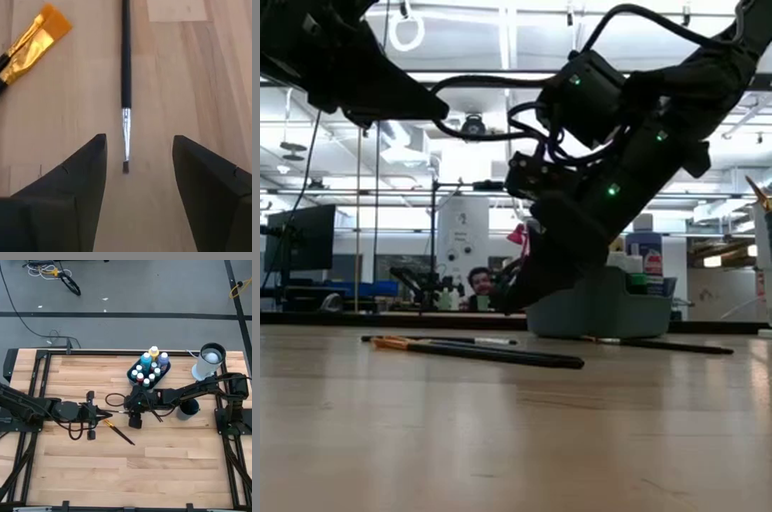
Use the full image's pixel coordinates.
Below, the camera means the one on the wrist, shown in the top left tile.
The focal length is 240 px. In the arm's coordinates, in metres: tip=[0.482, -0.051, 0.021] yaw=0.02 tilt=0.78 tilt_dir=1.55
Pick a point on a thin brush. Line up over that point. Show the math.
Thin brush: at (126, 55)
Spot straight below the gripper: (138, 171)
Gap right in the picture: about -0.007 m
Gap up in the picture: about 0.070 m
Picture right, in the arm's axes = (cos(yaw), sin(yaw)) = (cos(0.02), sin(0.02)) = (1.000, 0.020)
Picture up, in the arm's axes = (-sin(yaw), cos(yaw)) = (-0.020, 1.000)
Move = gap right * picture right + gap up * picture up = -0.007 * (1.000, 0.020) + 0.070 * (-0.020, 1.000) = (-0.008, 0.070) m
Goal = tip + move = (0.482, -0.051) + (-0.008, 0.070) = (0.474, 0.019) m
Length of the move = sqrt((-0.008)^2 + 0.070^2) = 0.070 m
Lined up before the move (within 0.02 m)? 0.070 >= 0.02, so no
